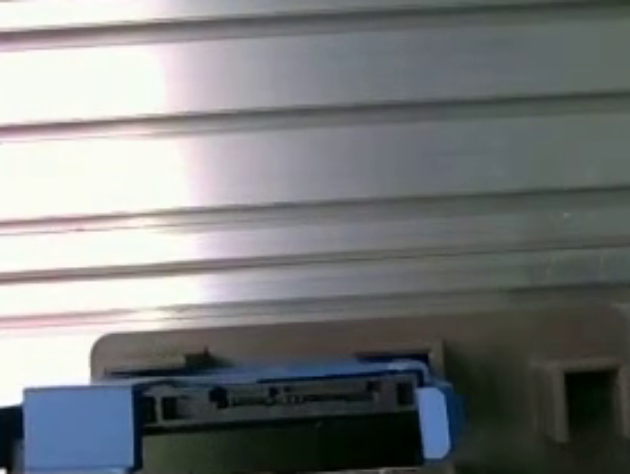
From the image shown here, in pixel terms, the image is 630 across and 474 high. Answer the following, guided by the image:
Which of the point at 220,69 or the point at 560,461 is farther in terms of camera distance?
the point at 220,69

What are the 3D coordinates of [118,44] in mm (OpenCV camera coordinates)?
(-81, -80, 387)

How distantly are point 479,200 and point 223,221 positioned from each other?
0.106 meters

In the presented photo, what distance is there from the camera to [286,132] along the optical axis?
37.8 cm

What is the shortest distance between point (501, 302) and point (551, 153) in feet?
0.216

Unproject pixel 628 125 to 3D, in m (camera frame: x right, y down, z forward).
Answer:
(0.131, -0.046, 0.369)

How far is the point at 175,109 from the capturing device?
0.383 m

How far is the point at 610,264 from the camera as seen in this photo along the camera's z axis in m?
0.364

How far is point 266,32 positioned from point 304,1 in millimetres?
21

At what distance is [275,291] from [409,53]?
11.4 centimetres

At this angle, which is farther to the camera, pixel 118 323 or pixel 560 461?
pixel 118 323

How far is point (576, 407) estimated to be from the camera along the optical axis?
1.144ft

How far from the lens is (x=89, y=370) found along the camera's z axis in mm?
374

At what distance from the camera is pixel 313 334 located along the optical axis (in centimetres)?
36.5

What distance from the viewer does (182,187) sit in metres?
0.379

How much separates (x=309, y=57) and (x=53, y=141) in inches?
4.42

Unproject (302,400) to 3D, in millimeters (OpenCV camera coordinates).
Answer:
(-3, 39, 214)

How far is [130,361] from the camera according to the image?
361 millimetres

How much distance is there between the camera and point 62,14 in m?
0.390

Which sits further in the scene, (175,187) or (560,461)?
(175,187)

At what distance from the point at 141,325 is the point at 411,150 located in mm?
133
